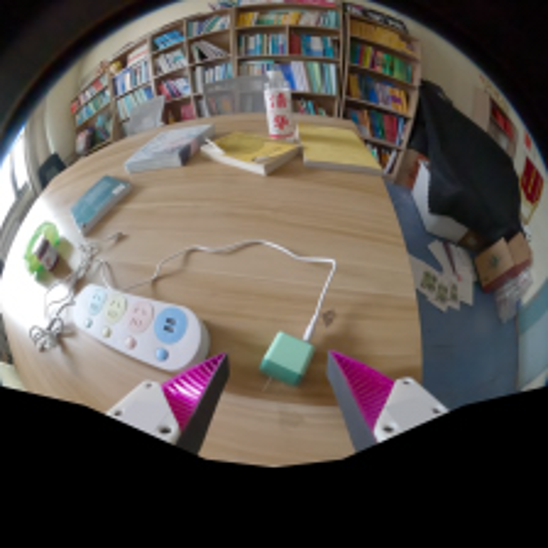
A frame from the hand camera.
Quick one: depth of the spot at pixel (x=297, y=316)? Reply in plain English. -> From the lens, the spot at pixel (x=297, y=316) is about 23.8 centimetres away.
What's the z-distance of the spot at pixel (x=368, y=125) from the camera? Reply in plain English. -> From where the picture was taken, the spot at pixel (x=368, y=125) is about 130.1 centimetres away.
Which one is closer to the lens, the spot at pixel (x=245, y=287) or the spot at pixel (x=138, y=236), in this image? Reply in plain English. -> In the depth comparison of the spot at pixel (x=245, y=287) and the spot at pixel (x=138, y=236), the closer one is the spot at pixel (x=245, y=287).
camera to the spot at pixel (x=103, y=353) distance pls
Reply in plain English. -> The spot at pixel (x=103, y=353) sits 20.4 centimetres from the camera.
